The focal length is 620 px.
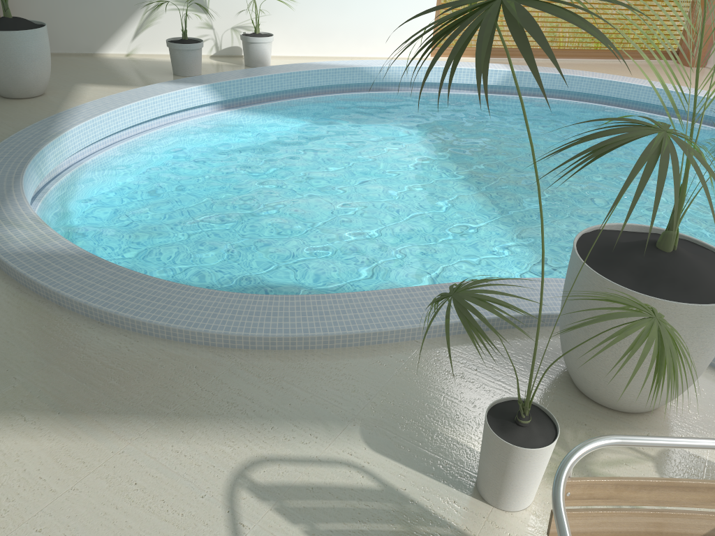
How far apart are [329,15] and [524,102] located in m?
2.79

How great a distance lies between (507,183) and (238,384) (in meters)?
3.65

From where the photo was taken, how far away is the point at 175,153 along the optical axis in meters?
5.69

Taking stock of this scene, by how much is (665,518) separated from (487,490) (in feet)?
2.49

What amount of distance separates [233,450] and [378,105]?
5.84 m

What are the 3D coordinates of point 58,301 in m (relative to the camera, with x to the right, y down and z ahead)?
(-1.48, 0.17, 3.06)

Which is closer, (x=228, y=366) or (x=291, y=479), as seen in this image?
(x=291, y=479)

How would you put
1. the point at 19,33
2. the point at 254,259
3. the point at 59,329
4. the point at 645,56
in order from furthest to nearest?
the point at 19,33, the point at 254,259, the point at 59,329, the point at 645,56

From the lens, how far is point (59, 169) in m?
5.16

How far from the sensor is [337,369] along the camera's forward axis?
2.77 meters

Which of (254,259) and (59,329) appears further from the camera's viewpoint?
(254,259)

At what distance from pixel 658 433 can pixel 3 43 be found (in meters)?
6.04

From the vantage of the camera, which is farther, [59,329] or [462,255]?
[462,255]

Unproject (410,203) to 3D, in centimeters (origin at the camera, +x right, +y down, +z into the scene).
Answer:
(43, -52, 502)

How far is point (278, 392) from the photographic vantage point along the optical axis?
2.62 meters

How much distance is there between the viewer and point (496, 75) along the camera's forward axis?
8079mm

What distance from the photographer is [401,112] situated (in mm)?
7281

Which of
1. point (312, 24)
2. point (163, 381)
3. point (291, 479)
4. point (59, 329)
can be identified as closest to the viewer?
point (291, 479)

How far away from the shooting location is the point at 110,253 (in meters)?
4.05

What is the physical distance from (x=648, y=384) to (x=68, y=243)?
2994mm

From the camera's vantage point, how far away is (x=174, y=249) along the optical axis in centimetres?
414

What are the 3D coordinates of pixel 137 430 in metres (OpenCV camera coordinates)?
(-0.85, 0.63, 2.39)

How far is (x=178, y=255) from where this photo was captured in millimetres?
4082
